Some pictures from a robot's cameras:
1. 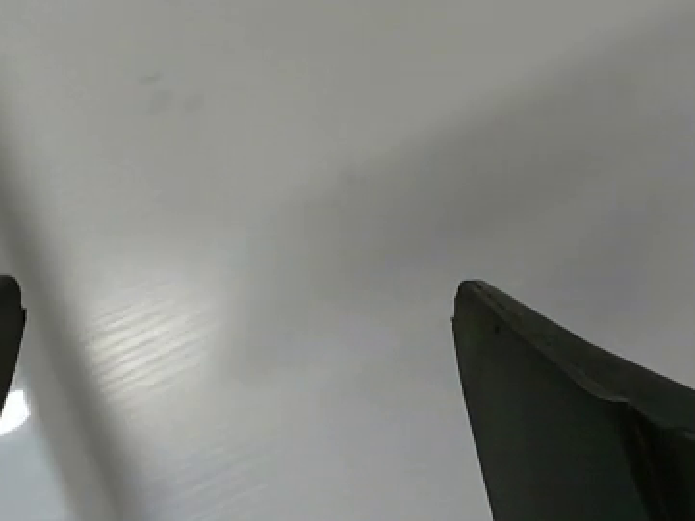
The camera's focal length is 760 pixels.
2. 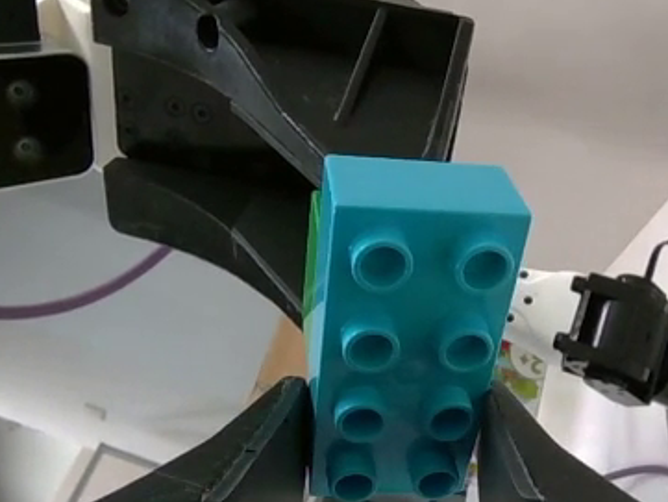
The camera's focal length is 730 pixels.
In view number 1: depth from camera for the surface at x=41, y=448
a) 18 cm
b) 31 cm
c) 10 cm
b) 31 cm

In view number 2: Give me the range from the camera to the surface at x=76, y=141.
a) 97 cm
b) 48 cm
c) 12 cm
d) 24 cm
d) 24 cm

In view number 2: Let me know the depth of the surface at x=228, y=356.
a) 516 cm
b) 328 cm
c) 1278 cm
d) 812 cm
b) 328 cm

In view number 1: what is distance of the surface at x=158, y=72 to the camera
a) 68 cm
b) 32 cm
b) 32 cm

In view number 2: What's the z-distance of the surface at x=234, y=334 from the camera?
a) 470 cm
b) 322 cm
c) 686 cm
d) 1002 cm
b) 322 cm

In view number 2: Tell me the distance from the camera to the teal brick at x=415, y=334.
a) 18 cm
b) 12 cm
b) 12 cm

